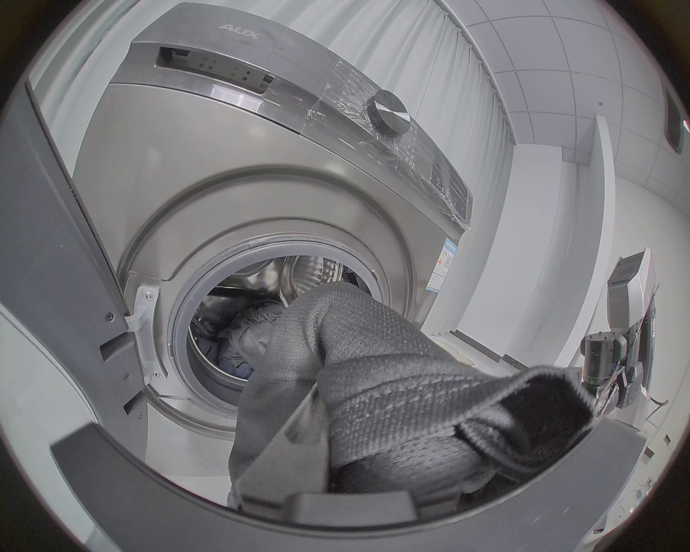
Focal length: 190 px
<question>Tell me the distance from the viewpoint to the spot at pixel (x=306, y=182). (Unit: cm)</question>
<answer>Its depth is about 17.7 centimeters.</answer>
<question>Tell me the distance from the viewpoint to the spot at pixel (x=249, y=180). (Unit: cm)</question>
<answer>Its depth is about 15.0 centimeters.</answer>
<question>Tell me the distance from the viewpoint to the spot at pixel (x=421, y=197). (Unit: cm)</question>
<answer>Its depth is about 25.4 centimeters.</answer>
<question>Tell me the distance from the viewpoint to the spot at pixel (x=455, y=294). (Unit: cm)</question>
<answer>Its depth is about 176.0 centimeters.</answer>
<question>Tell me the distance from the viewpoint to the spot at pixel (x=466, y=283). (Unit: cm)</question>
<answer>Its depth is about 182.6 centimeters.</answer>
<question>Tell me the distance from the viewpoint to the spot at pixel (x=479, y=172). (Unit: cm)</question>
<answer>Its depth is about 131.5 centimeters.</answer>
